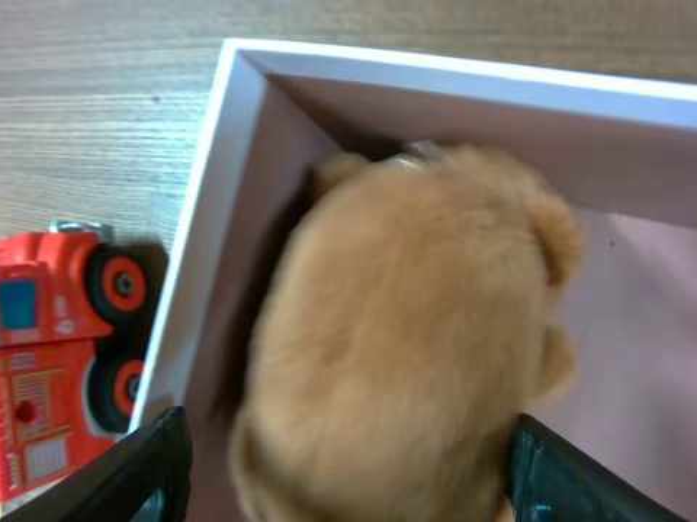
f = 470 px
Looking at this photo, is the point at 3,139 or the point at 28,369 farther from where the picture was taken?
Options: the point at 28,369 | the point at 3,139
the point at 3,139
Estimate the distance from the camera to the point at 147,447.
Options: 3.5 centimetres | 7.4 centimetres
7.4 centimetres
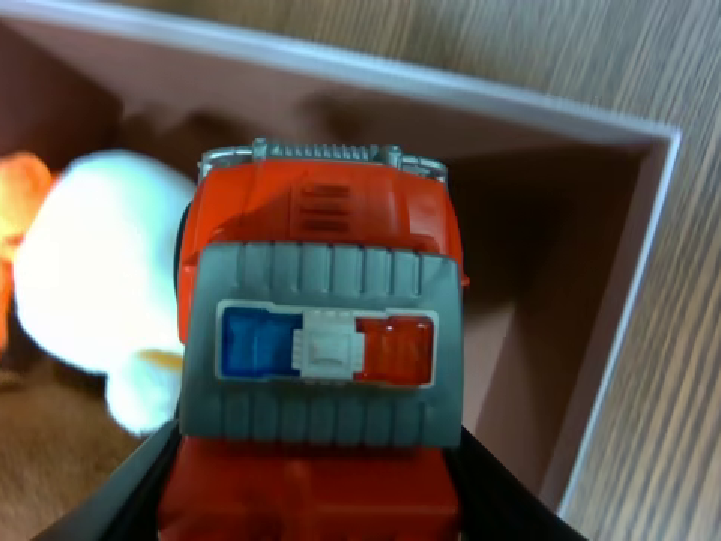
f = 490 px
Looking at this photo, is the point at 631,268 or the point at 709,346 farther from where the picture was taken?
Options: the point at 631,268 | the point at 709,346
the point at 709,346
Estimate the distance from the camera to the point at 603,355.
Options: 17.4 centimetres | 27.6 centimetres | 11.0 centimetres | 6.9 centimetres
11.0 centimetres
